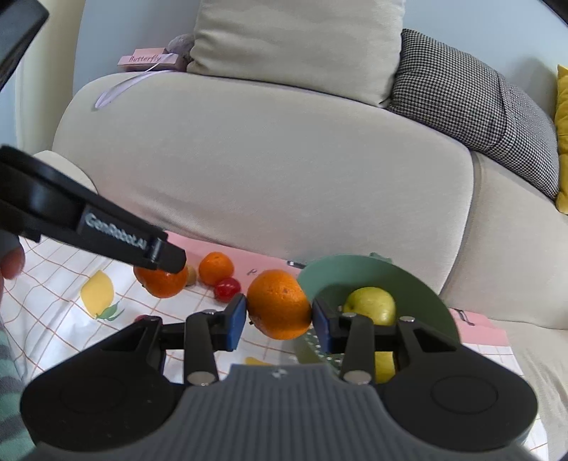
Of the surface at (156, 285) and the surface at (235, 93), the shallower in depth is the surface at (156, 285).
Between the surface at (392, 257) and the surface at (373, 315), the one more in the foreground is the surface at (373, 315).
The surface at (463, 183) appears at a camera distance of 39.8 centimetres.
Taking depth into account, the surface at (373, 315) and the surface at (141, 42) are 87.1 centimetres apart.
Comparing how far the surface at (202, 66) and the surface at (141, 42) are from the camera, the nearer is the surface at (202, 66).
